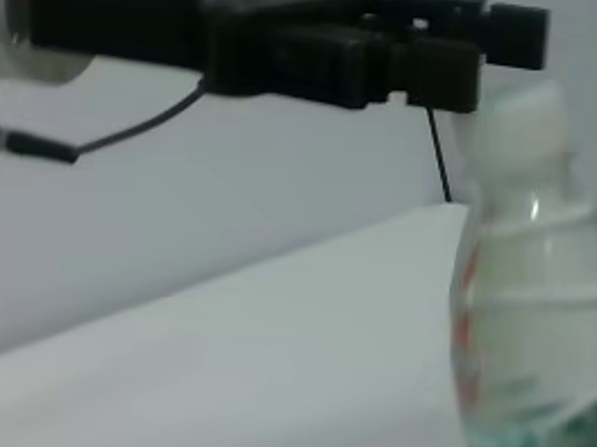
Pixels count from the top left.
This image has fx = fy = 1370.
camera-to-spot at x=373, y=298 distance ... 84.5 cm
farther from camera (the spot at x=579, y=336 vs the spot at x=393, y=180) ... The spot at x=393, y=180
the spot at x=150, y=12 depth estimate ... 40.4 cm
